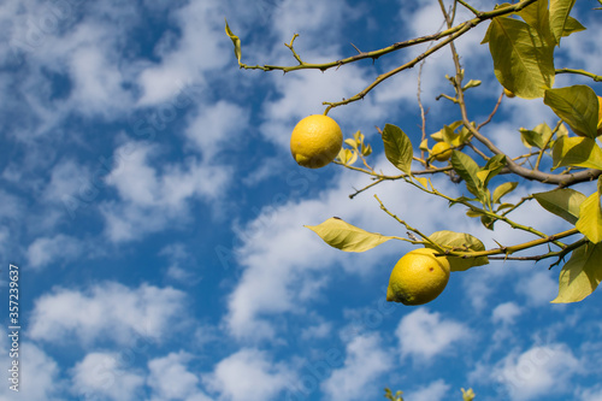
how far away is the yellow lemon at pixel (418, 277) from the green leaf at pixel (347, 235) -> About 9.0cm
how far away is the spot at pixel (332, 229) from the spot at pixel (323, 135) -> About 15.1cm
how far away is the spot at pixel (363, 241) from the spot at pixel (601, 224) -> About 24.3cm
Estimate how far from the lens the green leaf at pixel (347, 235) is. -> About 73.2cm
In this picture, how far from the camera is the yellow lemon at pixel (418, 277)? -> About 72.9cm
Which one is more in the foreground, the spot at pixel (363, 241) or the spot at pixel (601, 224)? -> The spot at pixel (601, 224)
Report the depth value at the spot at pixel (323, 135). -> About 83.0cm
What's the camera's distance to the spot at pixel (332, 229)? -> About 72.8cm
